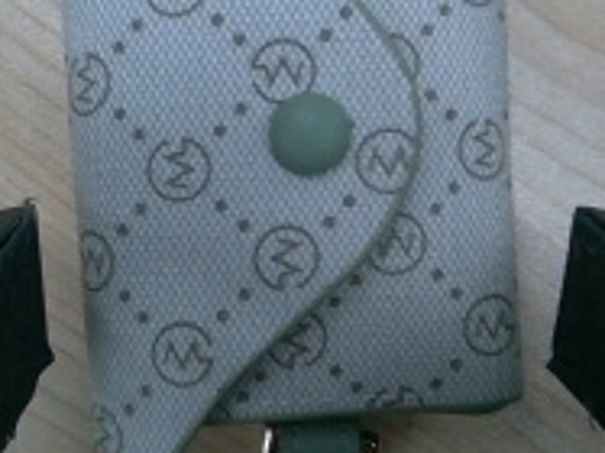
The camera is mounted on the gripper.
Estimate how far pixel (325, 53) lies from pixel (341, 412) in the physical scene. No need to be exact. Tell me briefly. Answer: About 5 cm.
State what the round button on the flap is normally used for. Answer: It is normally used to fasten the flap and keep the item closed.
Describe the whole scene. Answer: A grey pouch or wallet with a repeating circled-letter pattern, a curved flap and a round green snap lies on a light wood-grain surface. A green strap with shiny metal hardware shows at its bottom edge. Dark gripper fingers are visible at the left and right sides of the view.
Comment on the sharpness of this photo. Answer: The photo is somewhat soft and low in resolution, though the main shapes and the repeating pattern are still readable.
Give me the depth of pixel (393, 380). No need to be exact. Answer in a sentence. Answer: The depth is 10 cm.
